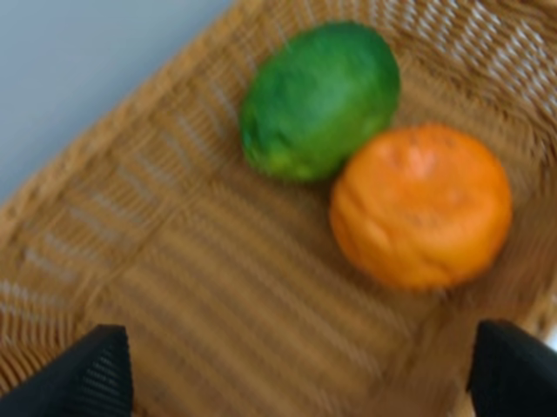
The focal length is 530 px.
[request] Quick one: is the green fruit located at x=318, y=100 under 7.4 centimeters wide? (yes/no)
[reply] Yes.
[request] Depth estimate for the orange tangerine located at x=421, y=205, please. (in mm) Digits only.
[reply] 202
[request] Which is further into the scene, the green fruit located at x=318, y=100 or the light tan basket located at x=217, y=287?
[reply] light tan basket
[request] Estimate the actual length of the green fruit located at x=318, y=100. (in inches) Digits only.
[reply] 3
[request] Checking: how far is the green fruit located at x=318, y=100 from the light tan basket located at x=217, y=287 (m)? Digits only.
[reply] 0.10
